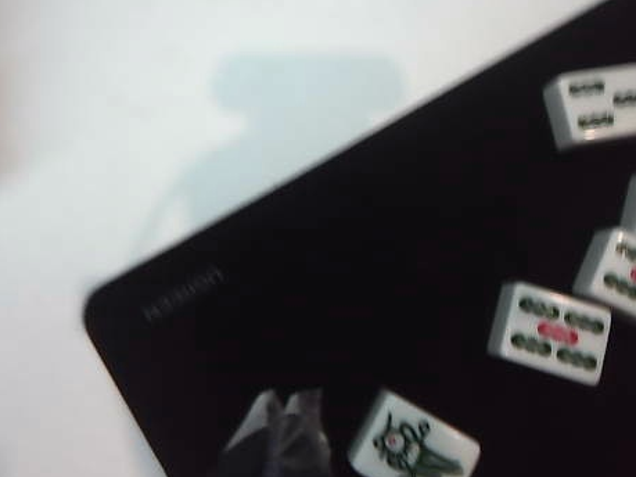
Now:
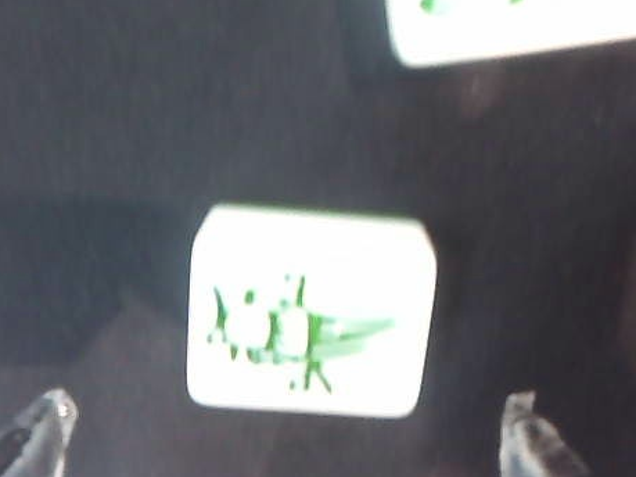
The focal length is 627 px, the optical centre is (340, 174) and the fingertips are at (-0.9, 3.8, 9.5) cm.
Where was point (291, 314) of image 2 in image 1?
[415, 444]
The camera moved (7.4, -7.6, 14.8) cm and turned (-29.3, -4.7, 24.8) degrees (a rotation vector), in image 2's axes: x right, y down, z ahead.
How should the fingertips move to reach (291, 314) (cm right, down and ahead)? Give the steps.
Match in image 1: (415, 444)
Lens distortion: small
Corrected for the turn = (415, 444) rotated by (29.3, 4.7, -24.8) degrees = (495, 55)
Parallax in y = 55 − 314 = -259 px
Pixels from centre = 55 − 174 = -119 px
Depth = (focal length × move down − pixels from centre × move ahead) / parallax = (627 × (-7.6) − (-119) × 14.8) / (-259) = (-4765.2 − (-1761.2)) / (-259) = -3004 / (-259) = 11.6 cm
Right of the camera = (x − centre x) × depth / focal length = (291 − 340) × 11.6 / 627 = -0.9 cm
Down from the camera = (y − centre y) × depth / focal length = (314 − 174) × 11.6 / 627 = 2.6 cm
From the fingertips = (right, down, depth) − fingertips = (-0.9, 2.6, 11.6) − (-0.9, 3.8, 9.5) = (0.0, -1.2, 2.1) cm
Between the fingers? no
